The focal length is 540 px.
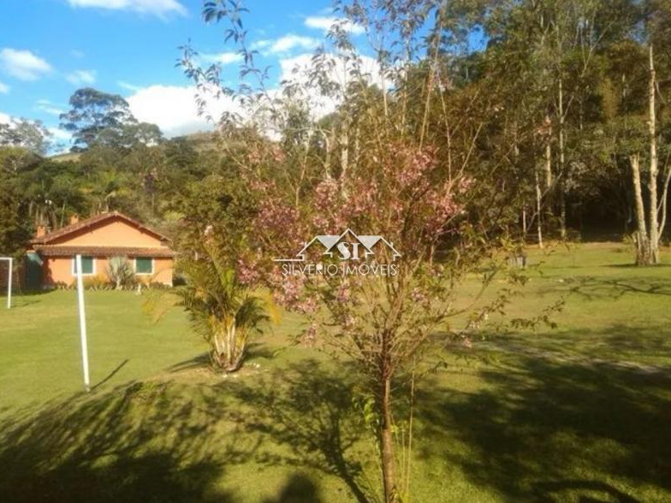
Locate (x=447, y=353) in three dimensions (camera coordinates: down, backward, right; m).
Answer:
(1.47, -7.80, 1.61)

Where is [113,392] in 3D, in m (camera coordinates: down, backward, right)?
(1.87, -7.23, -2.95)

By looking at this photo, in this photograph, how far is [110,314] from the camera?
57.5ft

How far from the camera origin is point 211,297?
8.08 m

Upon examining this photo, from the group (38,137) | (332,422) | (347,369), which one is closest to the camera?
(332,422)

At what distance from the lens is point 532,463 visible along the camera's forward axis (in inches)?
182

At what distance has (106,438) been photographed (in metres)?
5.82

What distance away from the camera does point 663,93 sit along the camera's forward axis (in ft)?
90.0

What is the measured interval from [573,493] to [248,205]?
10.7 feet

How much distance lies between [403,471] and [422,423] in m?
1.57

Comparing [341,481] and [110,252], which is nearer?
[341,481]

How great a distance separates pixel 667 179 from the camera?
79.7ft

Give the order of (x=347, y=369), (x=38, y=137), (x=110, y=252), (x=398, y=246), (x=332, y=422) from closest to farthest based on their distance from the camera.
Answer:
(x=398, y=246) < (x=332, y=422) < (x=347, y=369) < (x=110, y=252) < (x=38, y=137)

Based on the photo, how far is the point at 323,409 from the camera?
6.33m

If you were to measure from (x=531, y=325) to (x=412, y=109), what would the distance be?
150 cm

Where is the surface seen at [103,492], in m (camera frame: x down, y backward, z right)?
(2.06, -4.66, -1.99)

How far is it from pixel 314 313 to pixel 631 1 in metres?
33.1

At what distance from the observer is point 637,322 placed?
10254mm

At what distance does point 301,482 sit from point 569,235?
3006 millimetres

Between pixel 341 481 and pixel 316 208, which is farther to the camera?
pixel 341 481

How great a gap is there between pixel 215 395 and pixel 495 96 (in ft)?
17.4

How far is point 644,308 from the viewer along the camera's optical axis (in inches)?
456

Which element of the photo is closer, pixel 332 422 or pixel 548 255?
pixel 548 255
